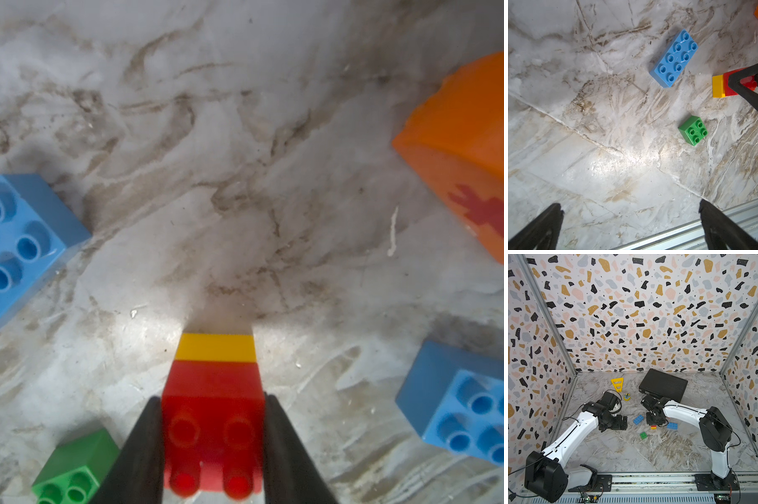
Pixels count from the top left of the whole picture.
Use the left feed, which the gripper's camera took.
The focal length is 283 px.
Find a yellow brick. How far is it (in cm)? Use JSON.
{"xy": [215, 348], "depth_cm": 11.2}
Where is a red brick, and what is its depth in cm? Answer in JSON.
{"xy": [212, 418], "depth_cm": 8.6}
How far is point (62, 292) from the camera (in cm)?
12.4
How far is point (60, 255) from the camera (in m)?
0.10
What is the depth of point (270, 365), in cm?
12.7
